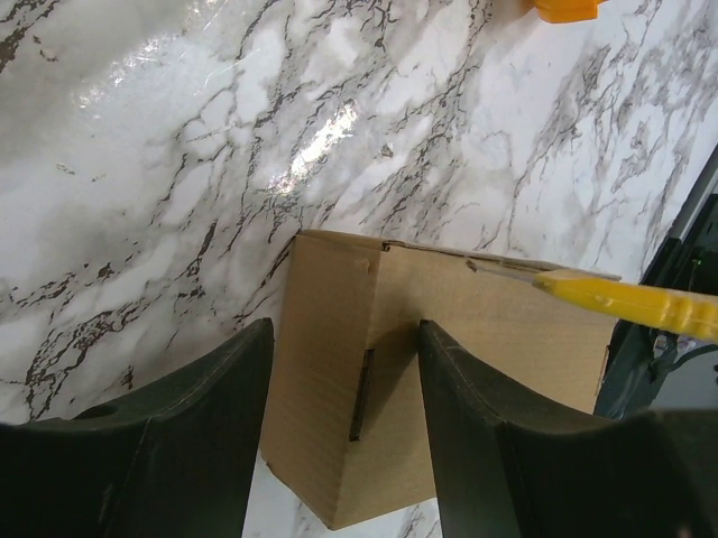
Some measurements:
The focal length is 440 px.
Q: how far is the hand from the box at (344,442) at the finger tips
Measure in centimeters. Format: JSON
A: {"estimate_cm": 3.6}
